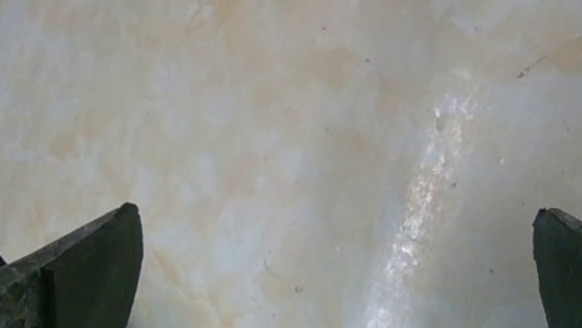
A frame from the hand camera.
Tell me how far into the scene the point at (465,69) sits, measured from the camera. Measure in cm. Just the number. 18.4
How far away does the point at (27,107) sit from the point where this was shot? Measure in cm. Just the number. 37.4
Tell me the distance from the viewpoint to the point at (362,45). Measure in cm. Just the number. 21.1
What distance separates the point at (338,41) from the camera? Measure in cm. Just the number. 21.9
Check: the point at (261,60) nearer than 39 centimeters to camera? yes
